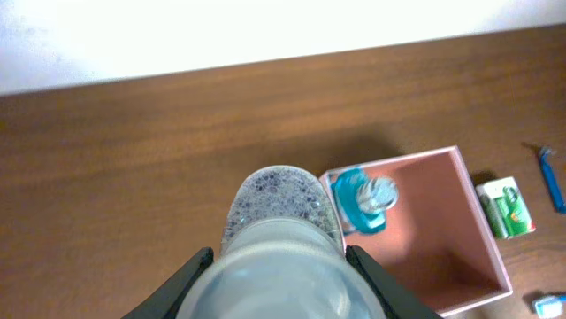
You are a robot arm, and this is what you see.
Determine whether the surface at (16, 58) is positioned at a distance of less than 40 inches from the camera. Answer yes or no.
yes
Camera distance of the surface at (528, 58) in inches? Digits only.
23.0
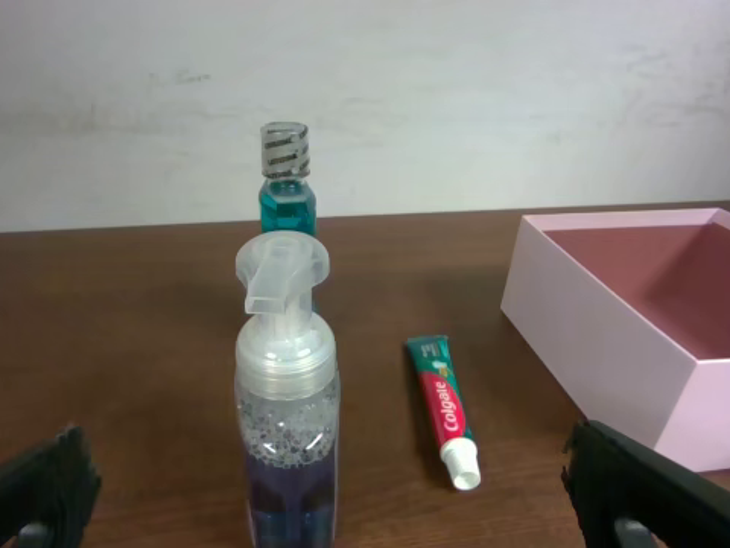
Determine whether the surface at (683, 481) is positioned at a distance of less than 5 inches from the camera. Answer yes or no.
yes
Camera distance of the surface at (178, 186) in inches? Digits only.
22.9
